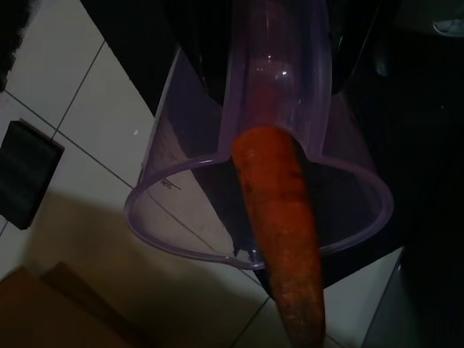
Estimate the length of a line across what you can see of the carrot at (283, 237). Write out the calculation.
Actual span ≈ 1.9 cm
Edge pixels: (258, 245), (316, 229)
Apparent span = √((316 − 258)² + (245 − 229)²) = 60 px
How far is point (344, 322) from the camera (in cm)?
70.4
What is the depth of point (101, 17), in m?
0.762
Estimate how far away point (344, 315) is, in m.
0.703
